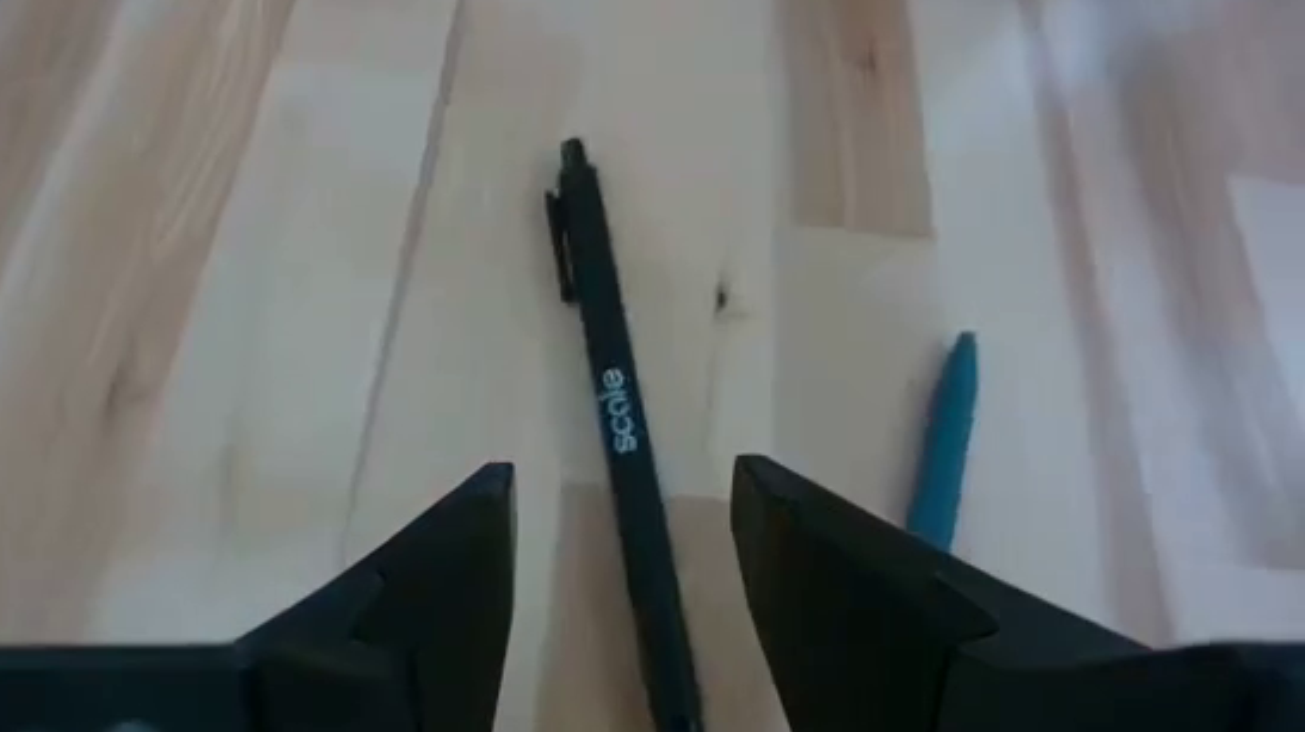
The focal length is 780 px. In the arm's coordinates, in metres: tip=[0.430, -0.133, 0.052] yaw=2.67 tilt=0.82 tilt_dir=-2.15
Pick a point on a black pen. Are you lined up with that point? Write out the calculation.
Black pen: at (619, 437)
Going straight down, the gripper lands at: (569, 573)
Error right in the image ~ 0.010 m
Error up in the image ~ 0.027 m
Image right, in the arm's axes = (cos(yaw), sin(yaw)) = (cos(2.67), sin(2.67)) = (-0.891, 0.454)
Image up, in the arm's axes = (-sin(yaw), cos(yaw)) = (-0.454, -0.891)
Move = error right * image right + error up * image up = 0.010 * (-0.891, 0.454) + 0.027 * (-0.454, -0.891) = (-0.021, -0.020) m
New position = tip + move = (0.430, -0.133) + (-0.021, -0.020) = (0.409, -0.153) m
Distance to move = sqrt((-0.021)**2 + (-0.020)**2) = 0.029 m
Lined up (within 0.02 m)? 0.029 >= 0.02, so no
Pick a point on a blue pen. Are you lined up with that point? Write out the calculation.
Blue pen: at (943, 439)
Going straight down, the gripper lands at: (569, 573)
Error right in the image ~ 0.085 m
Error up in the image ~ 0.030 m
Image right, in the arm's axes = (cos(yaw), sin(yaw)) = (cos(2.67), sin(2.67)) = (-0.891, 0.454)
Image up, in the arm's axes = (-sin(yaw), cos(yaw)) = (-0.454, -0.891)
Move = error right * image right + error up * image up = 0.085 * (-0.891, 0.454) + 0.030 * (-0.454, -0.891) = (-0.089, 0.012) m
New position = tip + move = (0.430, -0.133) + (-0.089, 0.012) = (0.341, -0.121) m
Distance to move = sqrt((-0.089)**2 + 0.012**2) = 0.090 m
Lined up (within 0.02 m)? 0.090 >= 0.02, so no
